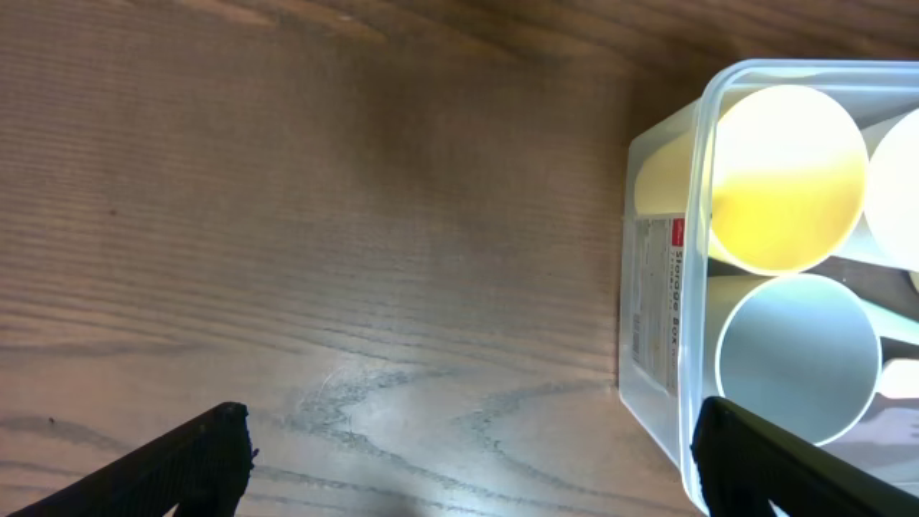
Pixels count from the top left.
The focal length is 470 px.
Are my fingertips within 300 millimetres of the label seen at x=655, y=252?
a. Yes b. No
a.
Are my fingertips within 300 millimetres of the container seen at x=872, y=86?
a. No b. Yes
b.
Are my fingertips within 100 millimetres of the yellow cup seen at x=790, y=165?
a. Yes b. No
b.
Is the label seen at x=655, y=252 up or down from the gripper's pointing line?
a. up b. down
b.
